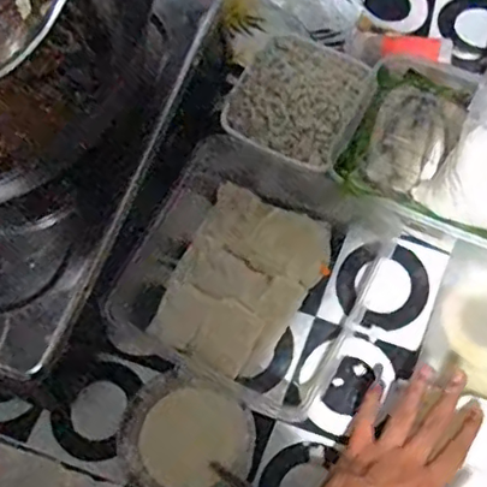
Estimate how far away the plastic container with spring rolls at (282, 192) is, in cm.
61.1
